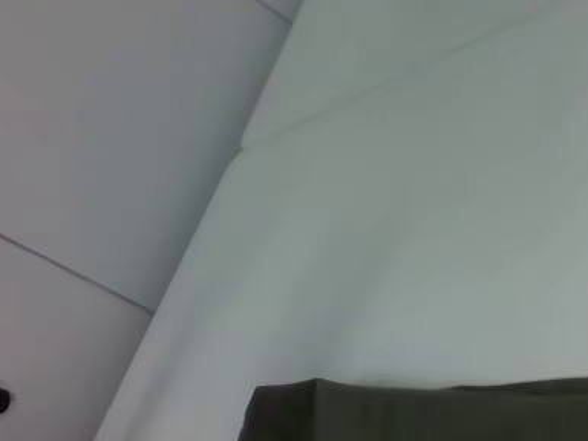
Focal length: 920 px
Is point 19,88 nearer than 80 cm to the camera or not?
no
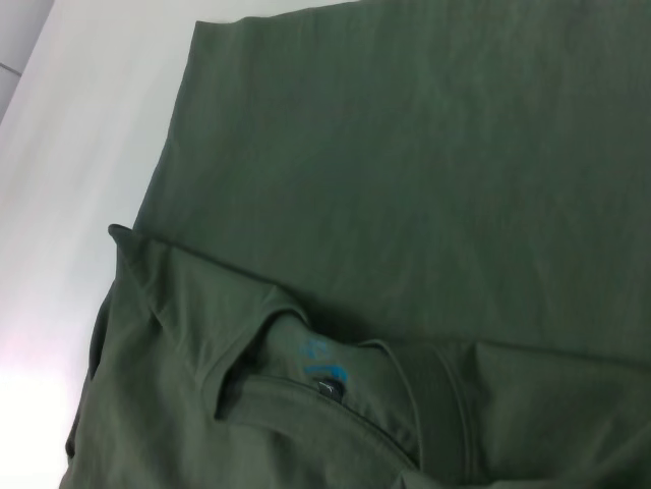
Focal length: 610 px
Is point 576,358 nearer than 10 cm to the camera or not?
no
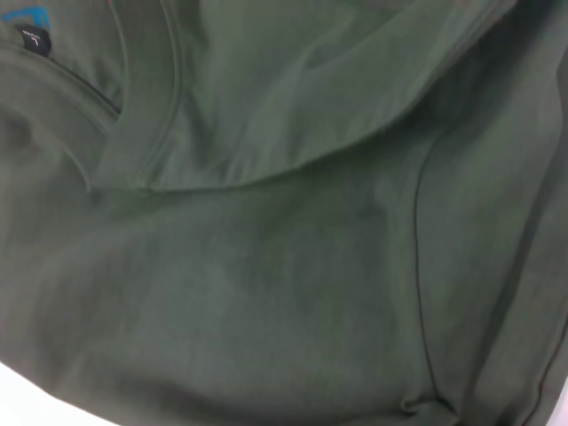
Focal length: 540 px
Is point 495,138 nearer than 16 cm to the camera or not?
no
